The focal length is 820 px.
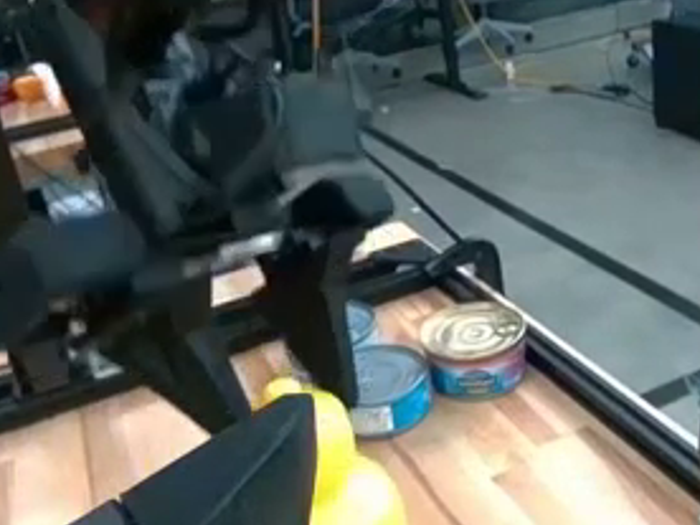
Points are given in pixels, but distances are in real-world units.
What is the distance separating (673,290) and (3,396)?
6.986 ft

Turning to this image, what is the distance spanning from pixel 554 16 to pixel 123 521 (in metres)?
5.840

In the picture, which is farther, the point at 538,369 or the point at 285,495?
the point at 538,369

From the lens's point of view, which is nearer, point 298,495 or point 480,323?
point 298,495

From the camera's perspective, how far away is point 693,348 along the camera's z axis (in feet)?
7.042

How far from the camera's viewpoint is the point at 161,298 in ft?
0.975

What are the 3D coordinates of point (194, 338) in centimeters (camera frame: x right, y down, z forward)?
(-5.5, 2.8, 30.7)

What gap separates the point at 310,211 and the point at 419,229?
2.850 meters

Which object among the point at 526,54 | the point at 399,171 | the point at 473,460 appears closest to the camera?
the point at 473,460

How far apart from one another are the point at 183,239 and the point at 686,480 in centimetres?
36.9

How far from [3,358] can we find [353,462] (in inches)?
23.09

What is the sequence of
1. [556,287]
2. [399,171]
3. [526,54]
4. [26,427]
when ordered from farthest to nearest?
[526,54] > [399,171] > [556,287] > [26,427]

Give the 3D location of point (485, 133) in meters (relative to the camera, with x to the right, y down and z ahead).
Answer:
(0.704, -0.664, 4.235)

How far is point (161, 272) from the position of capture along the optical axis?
29.7cm

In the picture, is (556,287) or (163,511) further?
(556,287)

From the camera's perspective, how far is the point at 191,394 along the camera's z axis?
0.315m

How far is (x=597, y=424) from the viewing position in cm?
58.4

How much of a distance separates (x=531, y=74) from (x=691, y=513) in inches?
192.15

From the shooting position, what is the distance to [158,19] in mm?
306

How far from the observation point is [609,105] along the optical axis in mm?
4309

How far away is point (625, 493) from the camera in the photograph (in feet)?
1.693

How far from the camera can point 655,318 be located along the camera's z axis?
2.322m

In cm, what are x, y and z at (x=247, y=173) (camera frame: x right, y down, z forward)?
(-3.7, -3.3, 31.4)
